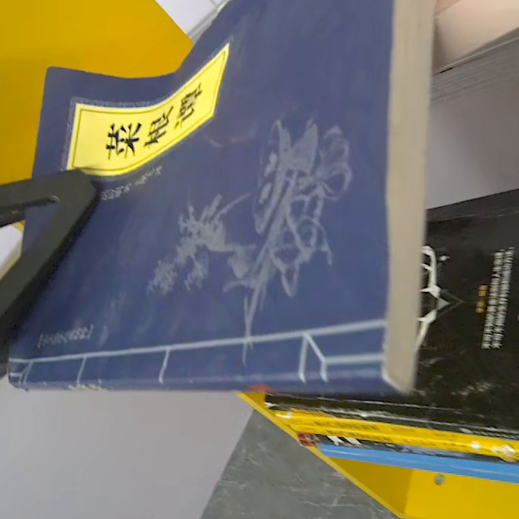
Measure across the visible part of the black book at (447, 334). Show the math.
Physical size: about 14.6 cm
Edges: (430, 429), (472, 199)
Size in pixels = sqrt((472 - 430)^2 + (429 - 199)^2) = 234 px
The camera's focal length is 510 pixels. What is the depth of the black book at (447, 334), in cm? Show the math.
Distance from the camera = focal length * physical size / size in pixels = 510 * 14.6 / 234 = 31.8 cm
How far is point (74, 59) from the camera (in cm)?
35.0
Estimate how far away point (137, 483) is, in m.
0.698
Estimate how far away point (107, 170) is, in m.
0.224
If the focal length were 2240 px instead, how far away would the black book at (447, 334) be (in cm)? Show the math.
Distance from the camera = focal length * physical size / size in pixels = 2240 * 14.6 / 234 = 139.8 cm
